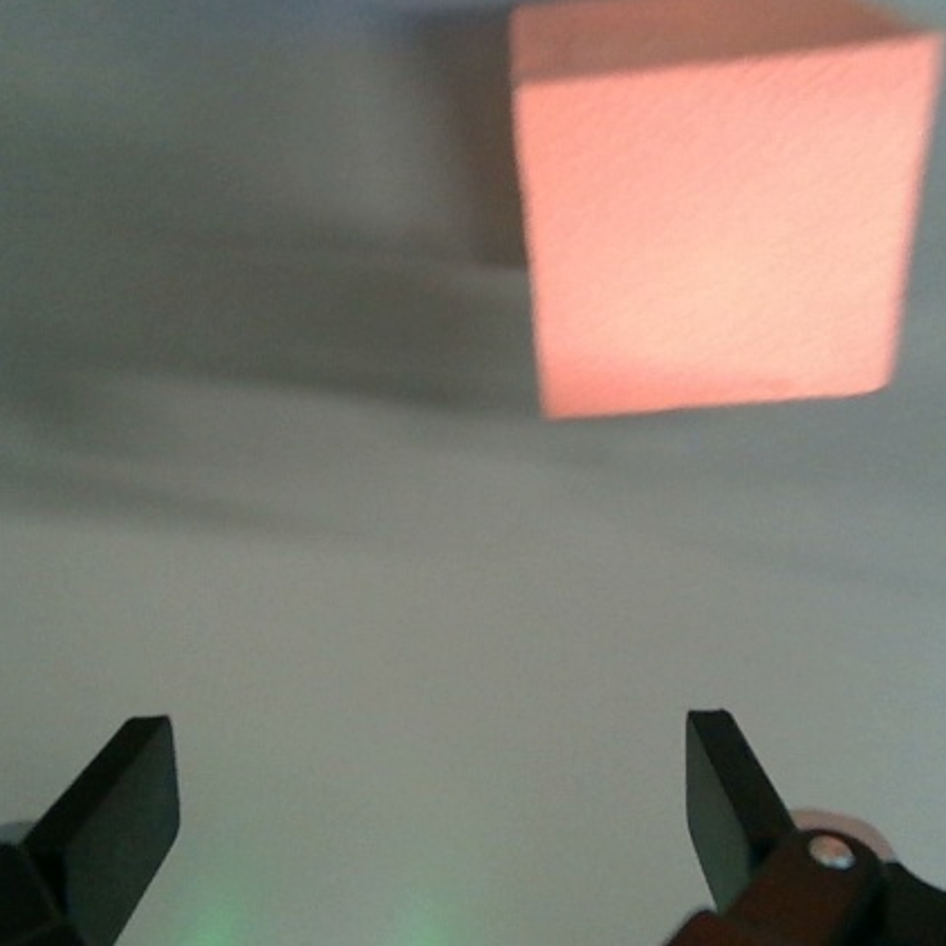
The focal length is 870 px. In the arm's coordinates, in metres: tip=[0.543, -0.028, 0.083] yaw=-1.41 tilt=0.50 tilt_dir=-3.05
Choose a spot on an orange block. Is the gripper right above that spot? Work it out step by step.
Orange block: at (720, 137)
Going straight down, the gripper lands at: (457, 446)
Gap right in the picture ≈ 0.043 m
Gap up in the picture ≈ 0.104 m
Picture right, in the arm's axes = (cos(yaw), sin(yaw)) = (cos(-1.41), sin(-1.41)) = (0.160, -0.987)
Picture up, in the arm's axes = (-sin(yaw), cos(yaw)) = (0.987, 0.160)
Move = gap right × picture right + gap up × picture up = 0.043 × (0.160, -0.987) + 0.104 × (0.987, 0.160) = (0.110, -0.026) m
Target = tip + move = (0.543, -0.028) + (0.110, -0.026) = (0.653, -0.054) m
Distance to move = √(0.110² + (-0.026)²) = 0.113 m
Lined up (within 0.02 m)? 0.113 ≥ 0.02, so no
